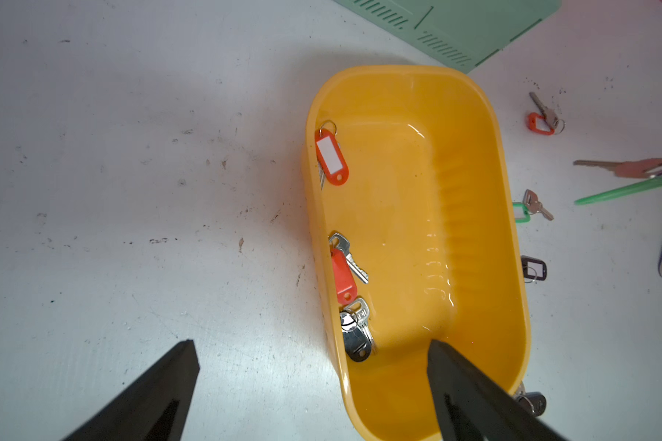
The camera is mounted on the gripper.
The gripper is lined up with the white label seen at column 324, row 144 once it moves 1 cm right and 4 cm up.
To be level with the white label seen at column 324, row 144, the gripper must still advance 16 cm.
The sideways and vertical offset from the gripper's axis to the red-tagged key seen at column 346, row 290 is 3 cm right and 6 cm down.
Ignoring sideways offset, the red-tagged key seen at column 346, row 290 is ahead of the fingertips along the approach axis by 10 cm.
